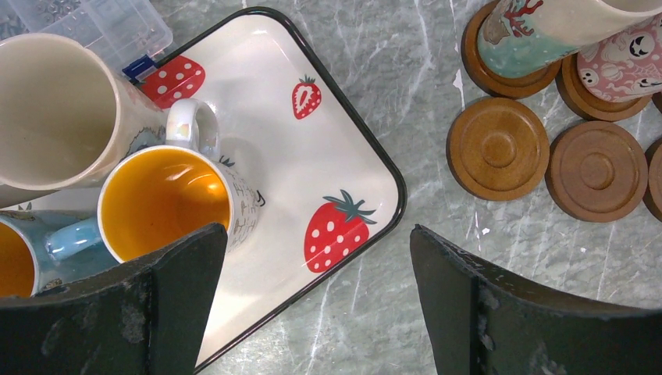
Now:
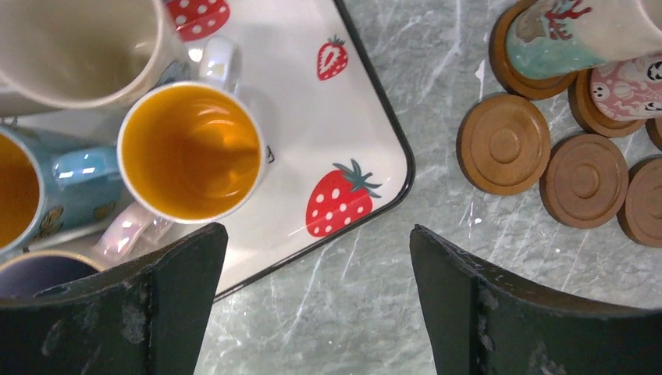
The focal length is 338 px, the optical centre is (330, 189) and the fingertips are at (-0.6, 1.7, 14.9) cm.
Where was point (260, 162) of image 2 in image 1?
[231, 209]
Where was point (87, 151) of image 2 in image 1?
[79, 223]
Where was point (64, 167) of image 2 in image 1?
[57, 242]
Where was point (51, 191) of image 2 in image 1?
[46, 267]
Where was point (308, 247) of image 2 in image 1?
[310, 284]
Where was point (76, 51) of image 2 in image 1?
[70, 137]
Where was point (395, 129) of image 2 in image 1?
[378, 152]
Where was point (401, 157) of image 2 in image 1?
[390, 179]
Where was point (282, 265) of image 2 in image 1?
[286, 306]
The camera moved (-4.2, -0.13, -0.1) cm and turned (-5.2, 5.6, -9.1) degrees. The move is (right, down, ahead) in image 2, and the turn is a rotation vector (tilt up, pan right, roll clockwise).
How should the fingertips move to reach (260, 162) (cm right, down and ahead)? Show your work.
Match in image 1: (231, 209)
Lens distortion: small
With the camera's turn undone = (231, 209) rotated by (5.2, -5.6, 9.1) degrees = (194, 159)
Disparity in x = 194 - 260 = -66 px
Pixels from centre = 194 - 330 = -136 px
Depth = (focal length * move right - pixels from centre * move ahead) / disparity = (338 * (-4.2) - (-136) * (-0.1)) / (-66) = (-1419.6 - 13.6) / (-66) = -1433.2 / (-66) = 21.7 cm
Right of the camera = (x - centre x) * depth / focal length = (260 - 330) * 21.7 / 338 = -4.5 cm
Down from the camera = (y - centre y) * depth / focal length = (162 - 189) * 21.7 / 338 = -1.7 cm
From the fingertips = (right, down, depth) - fingertips = (-4.5, -1.7, 21.7) - (-0.6, 1.7, 14.9) = (-3.9, -3.4, 6.8) cm
Between the fingers? no
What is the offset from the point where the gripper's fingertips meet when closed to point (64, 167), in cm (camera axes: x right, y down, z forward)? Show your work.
Match in image 1: (57, 242)
Lens distortion: small
With the camera's turn undone = (57, 242) rotated by (5.2, -5.6, 9.1) degrees = (-4, 164)
Disparity in x = -4 - 64 = -68 px
Pixels from centre = -4 - 330 = -334 px
Depth = (focal length * move right - pixels from centre * move ahead) / disparity = (338 * (-4.2) - (-334) * (-0.1)) / (-68) = (-1419.6 - 33.4) / (-68) = -1453 / (-68) = 21.4 cm
Right of the camera: about -17.1 cm
Down from the camera: about -1.4 cm
From the fingertips = (right, down, depth) - fingertips = (-17.1, -1.4, 21.4) - (-0.6, 1.7, 14.9) = (-16.5, -3.1, 6.5) cm
Between the fingers? no
